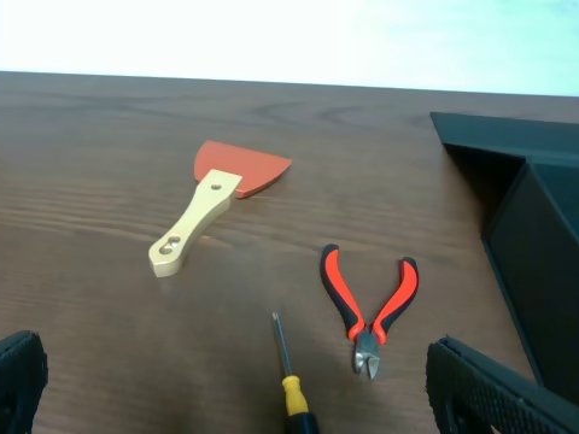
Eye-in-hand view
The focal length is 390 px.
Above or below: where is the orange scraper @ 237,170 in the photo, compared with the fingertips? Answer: The orange scraper @ 237,170 appears above the fingertips in the photo.
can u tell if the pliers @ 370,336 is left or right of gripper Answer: Confirmed: right.
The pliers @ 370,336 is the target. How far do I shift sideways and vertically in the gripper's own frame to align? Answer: The sideways and vertical offset from the gripper's axis to the pliers @ 370,336 is 0.087 m right and 0.108 m down.
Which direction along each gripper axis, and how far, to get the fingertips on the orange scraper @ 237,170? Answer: Shift 0.001 m left, 0.056 m down and 0.297 m forward.
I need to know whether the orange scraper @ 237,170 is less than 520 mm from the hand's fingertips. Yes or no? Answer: yes
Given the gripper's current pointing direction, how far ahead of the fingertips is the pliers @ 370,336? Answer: Roughly 0.123 m.
